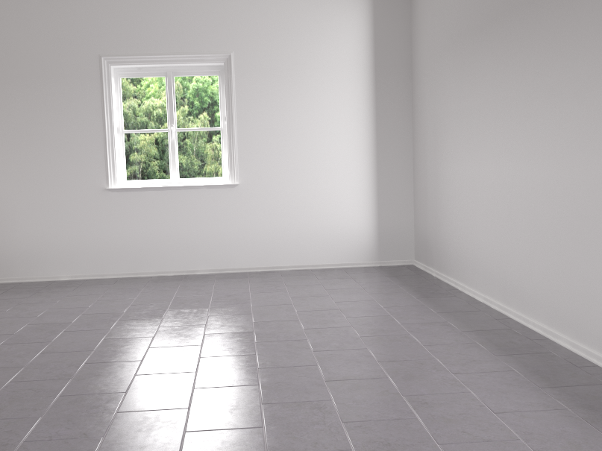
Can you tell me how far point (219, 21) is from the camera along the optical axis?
20.3 ft

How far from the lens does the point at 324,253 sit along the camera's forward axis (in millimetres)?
6459

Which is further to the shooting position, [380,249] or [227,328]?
[380,249]

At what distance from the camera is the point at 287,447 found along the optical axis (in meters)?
2.36

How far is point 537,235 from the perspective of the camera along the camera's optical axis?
3.84m

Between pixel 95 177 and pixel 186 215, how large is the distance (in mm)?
928

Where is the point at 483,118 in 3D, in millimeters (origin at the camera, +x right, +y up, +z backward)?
(1256, 742, -4606)

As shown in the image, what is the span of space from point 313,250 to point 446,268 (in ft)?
4.64

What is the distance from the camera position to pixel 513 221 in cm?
417

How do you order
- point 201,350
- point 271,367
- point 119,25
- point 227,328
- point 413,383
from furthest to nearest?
point 119,25 → point 227,328 → point 201,350 → point 271,367 → point 413,383

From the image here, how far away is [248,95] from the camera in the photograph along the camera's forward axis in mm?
6262

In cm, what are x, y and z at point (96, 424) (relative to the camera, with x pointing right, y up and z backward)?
(-82, -80, -262)

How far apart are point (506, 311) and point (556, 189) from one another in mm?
1032

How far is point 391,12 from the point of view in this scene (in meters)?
6.33

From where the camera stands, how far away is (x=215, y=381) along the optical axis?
312 centimetres

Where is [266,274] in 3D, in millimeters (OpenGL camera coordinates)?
(-323, -462, -6204)

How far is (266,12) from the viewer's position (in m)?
6.21

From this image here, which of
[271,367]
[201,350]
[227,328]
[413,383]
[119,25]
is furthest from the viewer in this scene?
[119,25]

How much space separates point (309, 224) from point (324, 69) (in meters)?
1.49

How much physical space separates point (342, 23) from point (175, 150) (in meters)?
2.01

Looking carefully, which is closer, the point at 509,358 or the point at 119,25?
the point at 509,358

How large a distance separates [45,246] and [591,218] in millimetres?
4839
